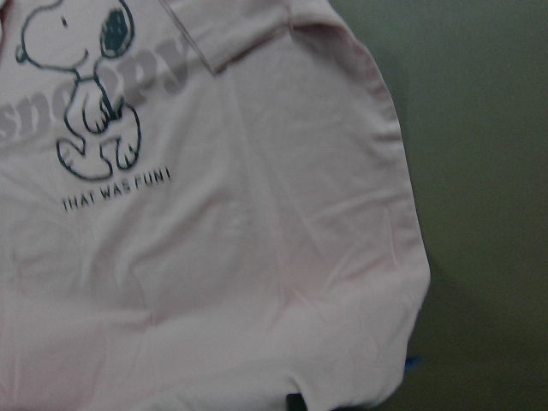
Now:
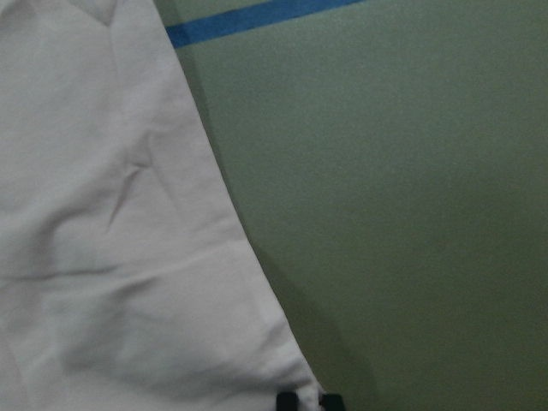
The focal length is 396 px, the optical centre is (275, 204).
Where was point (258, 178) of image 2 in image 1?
out of view
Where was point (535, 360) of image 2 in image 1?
[493, 23]
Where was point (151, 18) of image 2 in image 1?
out of view
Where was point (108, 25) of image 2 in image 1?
out of view
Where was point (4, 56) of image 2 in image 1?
out of view
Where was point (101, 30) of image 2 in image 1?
out of view
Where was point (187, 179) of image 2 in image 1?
out of view
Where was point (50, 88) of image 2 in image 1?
out of view
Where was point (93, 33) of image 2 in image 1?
out of view
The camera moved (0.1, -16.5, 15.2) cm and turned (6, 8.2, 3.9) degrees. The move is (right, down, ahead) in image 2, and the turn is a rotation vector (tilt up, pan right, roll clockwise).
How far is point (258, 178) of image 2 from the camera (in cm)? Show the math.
Match in image 1: out of view, so can't triangulate
Depth: about 16.4 cm
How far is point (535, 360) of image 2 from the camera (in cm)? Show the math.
Match in image 1: (493, 23)
Lens distortion: small
Without the rotation = (493, 23) rotated by (-6, -8.2, -3.9) degrees = (407, 69)
Shift in y = 69 - 360 = -291 px
Pixels from centre = 69 - 204 = -135 px
Depth = (focal length * move down - pixels from centre * move ahead) / shift = (396 * (-16.5) - (-135) * 15.2) / (-291) = (-6534 - (-2052)) / (-291) = -4482 / (-291) = 15.4 cm
